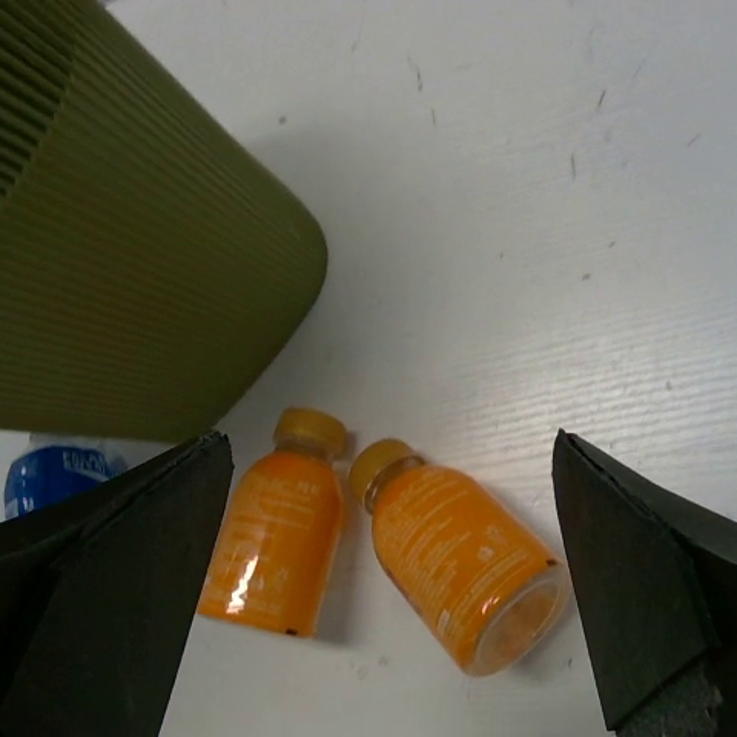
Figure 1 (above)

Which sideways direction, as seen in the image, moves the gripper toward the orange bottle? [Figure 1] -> Right
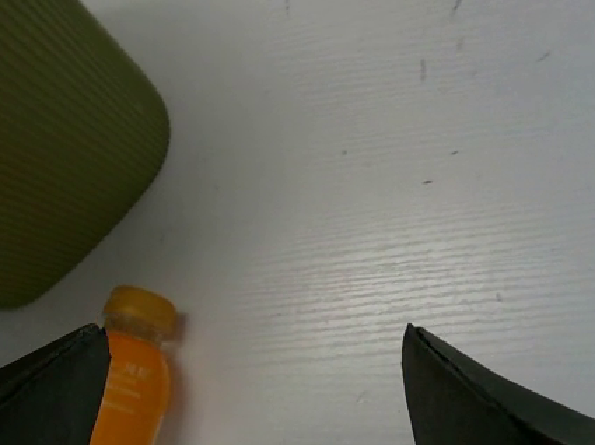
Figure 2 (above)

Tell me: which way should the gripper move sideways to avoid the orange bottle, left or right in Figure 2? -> Right
